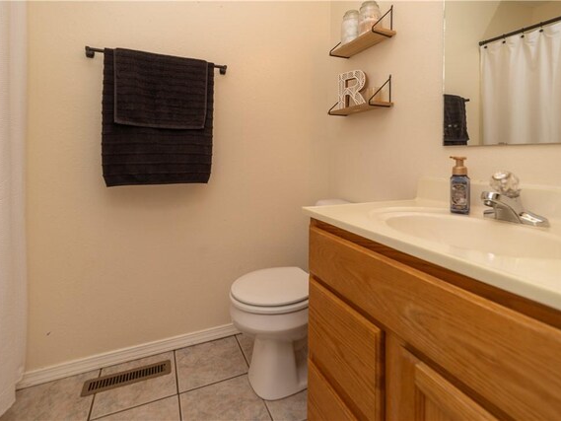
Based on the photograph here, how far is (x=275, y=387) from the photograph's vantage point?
4.11ft

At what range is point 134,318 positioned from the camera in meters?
1.50

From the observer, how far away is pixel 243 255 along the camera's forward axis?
169cm

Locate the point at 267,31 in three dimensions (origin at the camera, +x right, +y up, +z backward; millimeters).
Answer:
(-66, 950, -1617)

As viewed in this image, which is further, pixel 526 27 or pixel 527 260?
pixel 526 27

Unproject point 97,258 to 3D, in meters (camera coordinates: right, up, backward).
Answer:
(-0.84, -0.22, -1.42)

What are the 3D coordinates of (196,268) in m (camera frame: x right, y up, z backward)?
(-0.44, -0.30, -1.60)

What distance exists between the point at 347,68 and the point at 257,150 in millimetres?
617

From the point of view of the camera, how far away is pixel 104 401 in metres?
1.25

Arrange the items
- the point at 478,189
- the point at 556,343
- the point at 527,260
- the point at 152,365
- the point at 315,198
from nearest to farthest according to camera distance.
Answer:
the point at 556,343
the point at 527,260
the point at 478,189
the point at 152,365
the point at 315,198

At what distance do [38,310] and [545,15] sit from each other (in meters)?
2.05

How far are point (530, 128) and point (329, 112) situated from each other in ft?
2.73

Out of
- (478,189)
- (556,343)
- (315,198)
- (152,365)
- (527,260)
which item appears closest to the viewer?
(556,343)

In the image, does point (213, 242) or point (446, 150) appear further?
point (213, 242)

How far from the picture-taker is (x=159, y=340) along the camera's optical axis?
1.56m

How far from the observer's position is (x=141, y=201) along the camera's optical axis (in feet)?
4.80

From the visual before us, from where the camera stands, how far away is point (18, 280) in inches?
48.5

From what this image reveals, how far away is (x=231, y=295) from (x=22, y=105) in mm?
1099

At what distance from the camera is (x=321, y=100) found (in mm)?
1766

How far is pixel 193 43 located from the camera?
149 centimetres

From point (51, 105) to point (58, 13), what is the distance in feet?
1.22

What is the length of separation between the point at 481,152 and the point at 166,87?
49.5 inches
